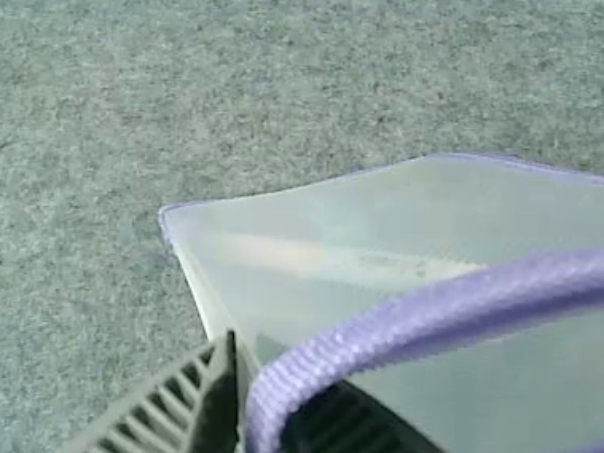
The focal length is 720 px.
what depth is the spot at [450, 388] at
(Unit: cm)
Somewhere near 25.2 cm.

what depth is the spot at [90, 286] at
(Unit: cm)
Somewhere near 30.2 cm.

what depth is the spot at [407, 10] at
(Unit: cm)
Somewhere near 35.1 cm.

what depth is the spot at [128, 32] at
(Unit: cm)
Somewhere near 35.4 cm.

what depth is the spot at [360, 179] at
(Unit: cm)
Somewhere near 30.7 cm.

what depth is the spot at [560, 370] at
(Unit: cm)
Somewhere near 25.4 cm.

